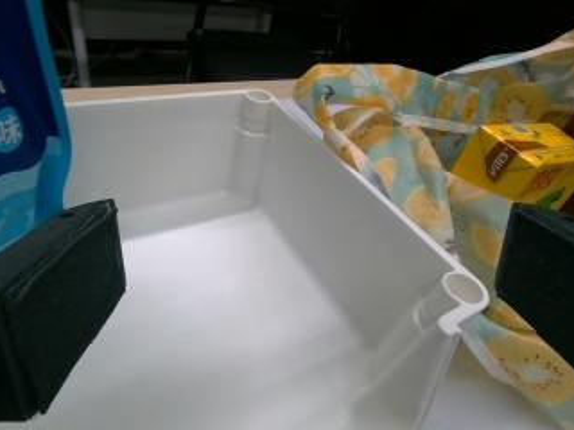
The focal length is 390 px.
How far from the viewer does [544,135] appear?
22.4cm

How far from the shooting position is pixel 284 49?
1.23 m

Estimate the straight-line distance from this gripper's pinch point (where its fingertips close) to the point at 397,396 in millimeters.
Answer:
95

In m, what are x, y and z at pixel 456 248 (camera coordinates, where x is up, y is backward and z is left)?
(-0.018, -0.216, -0.094)

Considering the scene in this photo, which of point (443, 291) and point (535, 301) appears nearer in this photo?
point (535, 301)

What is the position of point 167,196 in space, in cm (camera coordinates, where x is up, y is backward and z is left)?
(1.3, -26.8, 8.2)

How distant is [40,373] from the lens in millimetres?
63

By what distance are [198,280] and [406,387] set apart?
129 millimetres

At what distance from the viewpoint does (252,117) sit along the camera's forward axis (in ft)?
0.85

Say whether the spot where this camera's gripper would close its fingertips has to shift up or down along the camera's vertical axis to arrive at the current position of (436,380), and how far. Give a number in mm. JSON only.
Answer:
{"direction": "down", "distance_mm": 57}

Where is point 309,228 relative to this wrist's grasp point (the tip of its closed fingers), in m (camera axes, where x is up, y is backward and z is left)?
(-0.001, -0.130, -0.005)

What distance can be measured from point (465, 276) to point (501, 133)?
0.325 ft

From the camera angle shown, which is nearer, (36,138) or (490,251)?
(36,138)

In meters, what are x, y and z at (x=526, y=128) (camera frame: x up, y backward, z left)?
(0.051, -0.227, -0.140)

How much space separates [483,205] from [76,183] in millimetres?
232

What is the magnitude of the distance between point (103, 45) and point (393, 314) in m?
1.89

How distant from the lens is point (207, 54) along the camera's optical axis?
42.61 inches

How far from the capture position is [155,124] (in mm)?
233

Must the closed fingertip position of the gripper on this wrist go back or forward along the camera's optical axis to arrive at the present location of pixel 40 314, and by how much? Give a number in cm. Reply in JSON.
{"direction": "back", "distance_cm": 5.1}

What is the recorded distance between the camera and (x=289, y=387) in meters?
0.19

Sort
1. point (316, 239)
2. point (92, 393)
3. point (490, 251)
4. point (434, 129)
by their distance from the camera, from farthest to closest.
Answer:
1. point (434, 129)
2. point (316, 239)
3. point (490, 251)
4. point (92, 393)

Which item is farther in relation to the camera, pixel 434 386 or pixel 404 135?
pixel 404 135

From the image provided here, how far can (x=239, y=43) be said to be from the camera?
118.7 centimetres

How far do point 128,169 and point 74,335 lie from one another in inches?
7.24

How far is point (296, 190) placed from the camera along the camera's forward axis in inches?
9.80

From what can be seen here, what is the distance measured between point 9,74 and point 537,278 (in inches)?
6.92

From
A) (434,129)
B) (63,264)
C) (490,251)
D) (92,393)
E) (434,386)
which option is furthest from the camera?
(434,129)
